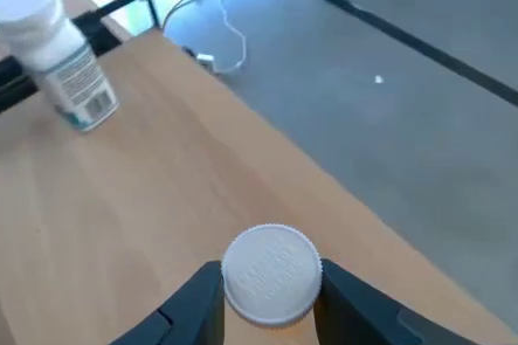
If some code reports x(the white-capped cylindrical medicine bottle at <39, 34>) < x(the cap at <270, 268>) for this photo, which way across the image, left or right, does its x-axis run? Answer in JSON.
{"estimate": "right"}
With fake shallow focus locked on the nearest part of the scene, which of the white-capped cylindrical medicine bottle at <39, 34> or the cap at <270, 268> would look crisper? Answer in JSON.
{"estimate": "the cap"}
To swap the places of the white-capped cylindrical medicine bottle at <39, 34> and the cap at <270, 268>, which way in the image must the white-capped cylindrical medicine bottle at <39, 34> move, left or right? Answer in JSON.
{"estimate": "right"}
